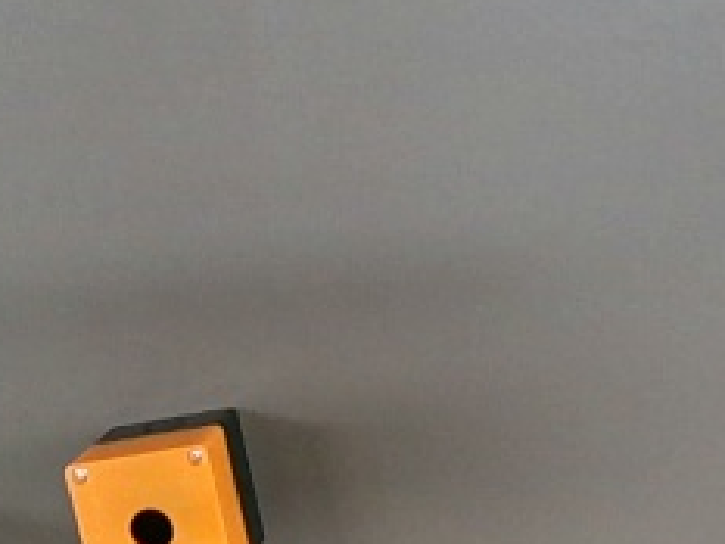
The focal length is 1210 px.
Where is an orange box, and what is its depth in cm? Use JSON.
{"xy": [166, 505], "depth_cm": 58.5}
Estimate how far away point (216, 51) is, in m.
0.614
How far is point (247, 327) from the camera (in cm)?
63.6
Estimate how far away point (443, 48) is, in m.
0.610
